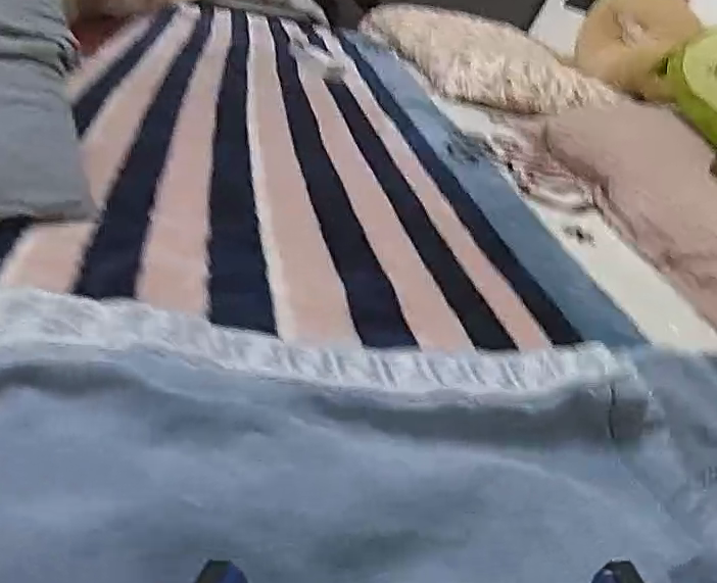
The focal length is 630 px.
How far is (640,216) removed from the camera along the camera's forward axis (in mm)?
594

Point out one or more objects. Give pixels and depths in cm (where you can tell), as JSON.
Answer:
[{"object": "light blue denim pants", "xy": [324, 496]}, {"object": "striped blanket", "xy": [242, 180], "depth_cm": 45.9}]

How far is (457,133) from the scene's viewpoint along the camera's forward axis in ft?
2.539

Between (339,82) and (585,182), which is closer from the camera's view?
(585,182)

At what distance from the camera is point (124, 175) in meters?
0.417

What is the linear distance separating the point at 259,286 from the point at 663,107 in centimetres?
76.5

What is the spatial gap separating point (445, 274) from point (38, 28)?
0.340 metres

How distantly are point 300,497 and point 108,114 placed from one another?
0.468m

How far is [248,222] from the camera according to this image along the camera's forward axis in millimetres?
395

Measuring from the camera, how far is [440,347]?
12.76 inches

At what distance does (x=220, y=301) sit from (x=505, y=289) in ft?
0.665

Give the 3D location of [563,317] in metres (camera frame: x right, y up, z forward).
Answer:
(0.139, -0.015, 0.411)

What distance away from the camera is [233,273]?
33.4 cm

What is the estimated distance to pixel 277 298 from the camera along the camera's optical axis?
0.323 metres

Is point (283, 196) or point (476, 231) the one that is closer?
point (283, 196)

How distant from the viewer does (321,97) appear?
75.7 centimetres

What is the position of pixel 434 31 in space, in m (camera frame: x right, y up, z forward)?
(0.142, 0.538, 1.198)

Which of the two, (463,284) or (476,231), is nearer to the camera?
(463,284)
